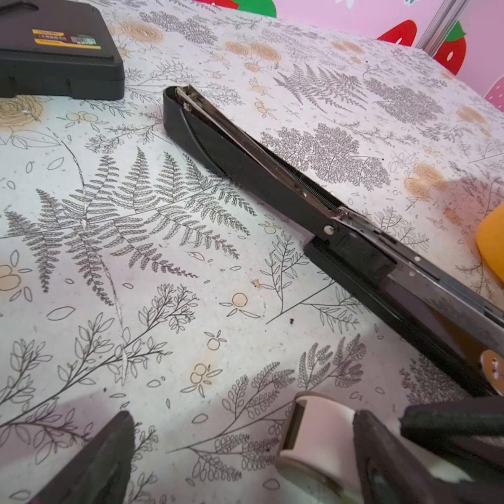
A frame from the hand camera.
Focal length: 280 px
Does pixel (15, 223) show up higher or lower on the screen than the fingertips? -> higher
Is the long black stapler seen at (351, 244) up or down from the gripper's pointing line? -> up
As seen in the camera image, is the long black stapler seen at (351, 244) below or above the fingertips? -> above
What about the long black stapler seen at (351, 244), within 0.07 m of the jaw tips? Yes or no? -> no
